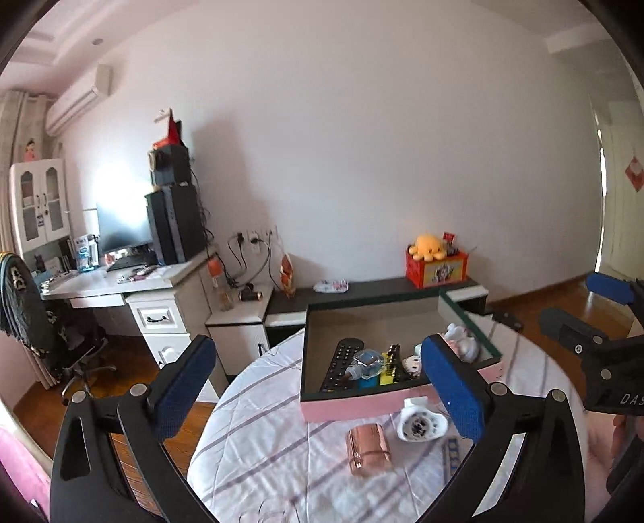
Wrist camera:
### which one closer to camera, the spot at (188, 97) or the spot at (303, 371)?
Measured from the camera, the closer of the spot at (188, 97) and the spot at (303, 371) is the spot at (303, 371).

### Find the depth of the spot at (221, 163). (Unit: inches) Roughly is fine.
From the lens, the spot at (221, 163) is about 48 in away.

### distance camera the spot at (433, 404)
(Unit: inches) Roughly is fine.
The spot at (433, 404) has a depth from the camera of 11 in.

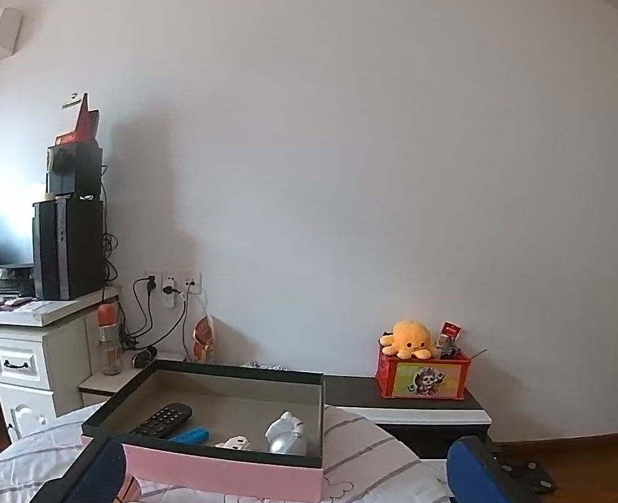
### Find the depth of the spot at (50, 141). (Unit: inches) Roughly is fine.
From the lens, the spot at (50, 141) is about 58 in away.

### distance camera the spot at (556, 248)
(Unit: inches) Roughly is fine.
The spot at (556, 248) has a depth from the camera of 58 in.

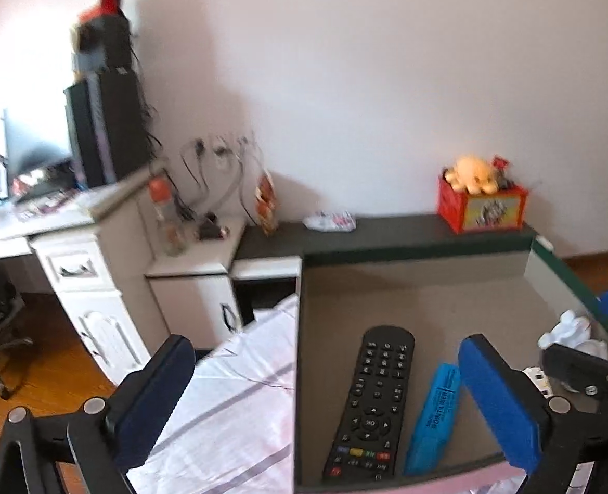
### Find the depth of the spot at (308, 152). (Unit: inches) Roughly is fine.
From the lens, the spot at (308, 152) is about 46 in away.

### distance camera the spot at (416, 385)
(Unit: inches) Roughly is fine.
The spot at (416, 385) has a depth from the camera of 9 in.

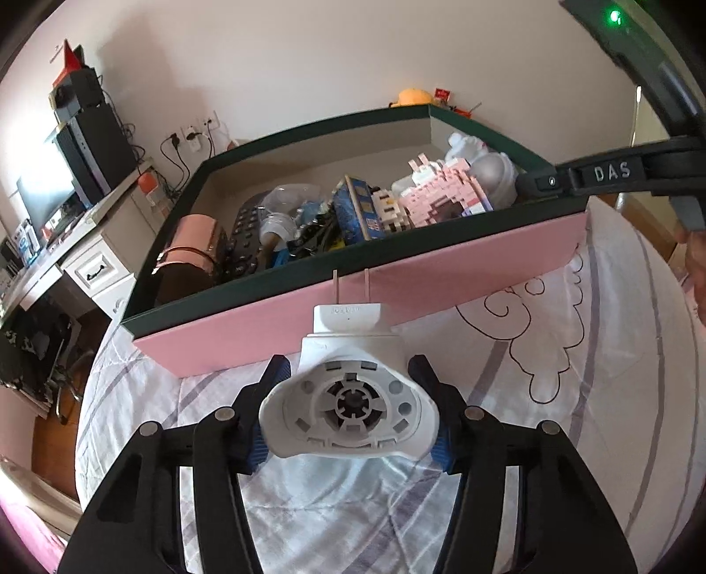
### Find the depth of the spot at (408, 171). (Unit: inches) Roughly is fine.
From the lens, the spot at (408, 171) is about 10 in away.

### distance camera the spot at (419, 101)
(Unit: inches) Roughly is fine.
The spot at (419, 101) has a depth from the camera of 34 in.

